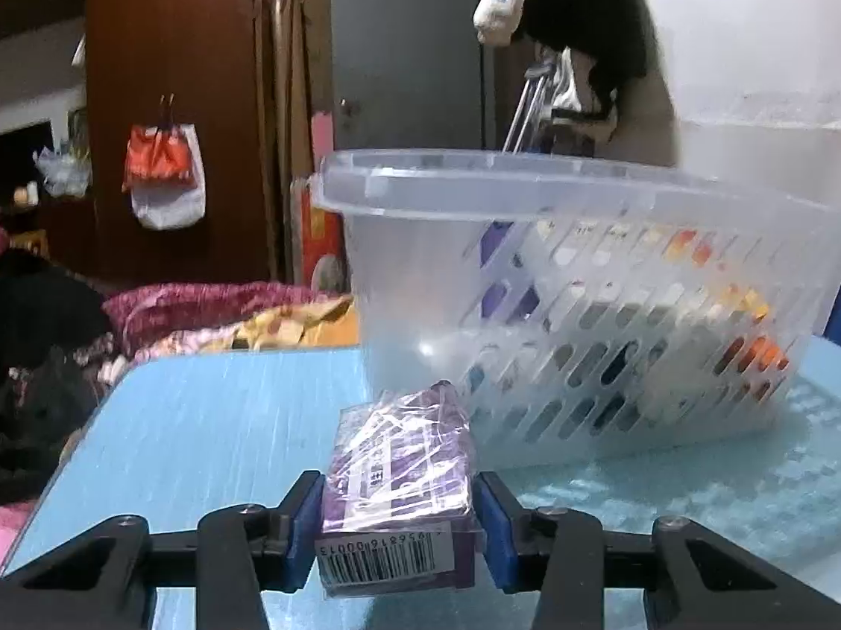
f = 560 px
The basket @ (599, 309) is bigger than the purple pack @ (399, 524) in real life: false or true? True
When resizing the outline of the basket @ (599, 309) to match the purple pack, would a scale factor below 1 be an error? No
